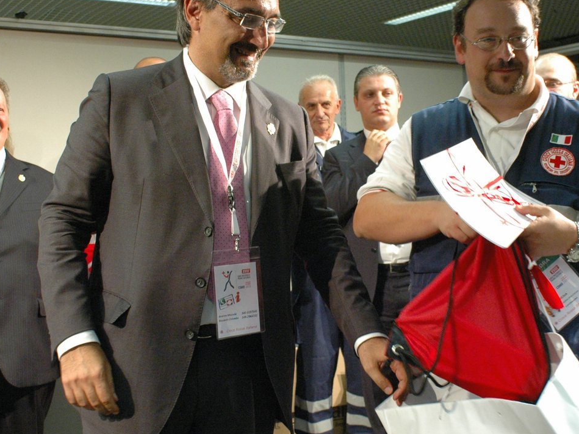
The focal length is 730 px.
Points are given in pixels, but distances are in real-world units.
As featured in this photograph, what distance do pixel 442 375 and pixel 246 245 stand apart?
1.57 ft

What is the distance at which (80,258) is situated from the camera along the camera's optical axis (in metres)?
1.45

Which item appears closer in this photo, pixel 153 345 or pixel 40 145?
pixel 153 345

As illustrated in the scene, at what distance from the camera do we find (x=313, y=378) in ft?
11.8

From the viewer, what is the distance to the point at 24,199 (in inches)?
113

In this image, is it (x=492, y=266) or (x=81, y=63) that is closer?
(x=492, y=266)

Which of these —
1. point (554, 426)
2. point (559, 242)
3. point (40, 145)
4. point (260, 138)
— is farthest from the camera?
point (40, 145)

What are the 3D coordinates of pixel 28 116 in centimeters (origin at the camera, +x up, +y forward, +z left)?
(49, 355, 125)

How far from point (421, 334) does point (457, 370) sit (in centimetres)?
9

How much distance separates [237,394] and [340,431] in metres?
3.01

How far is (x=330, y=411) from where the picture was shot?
3653mm

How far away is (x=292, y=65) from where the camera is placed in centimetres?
415

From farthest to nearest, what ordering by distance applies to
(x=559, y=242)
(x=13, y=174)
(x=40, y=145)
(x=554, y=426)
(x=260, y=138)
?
1. (x=40, y=145)
2. (x=13, y=174)
3. (x=260, y=138)
4. (x=559, y=242)
5. (x=554, y=426)

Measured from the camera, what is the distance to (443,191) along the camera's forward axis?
3.96 feet

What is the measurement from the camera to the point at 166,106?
1.50 metres

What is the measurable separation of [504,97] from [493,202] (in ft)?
1.38

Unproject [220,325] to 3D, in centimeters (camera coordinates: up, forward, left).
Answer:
(-21, 144, 13)

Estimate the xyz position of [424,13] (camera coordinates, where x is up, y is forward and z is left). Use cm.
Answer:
(253, 895, -168)

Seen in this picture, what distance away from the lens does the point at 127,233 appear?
4.71 ft

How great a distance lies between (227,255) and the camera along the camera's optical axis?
1475 mm

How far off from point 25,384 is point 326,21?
7548mm

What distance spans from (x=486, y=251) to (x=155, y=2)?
7.78 meters
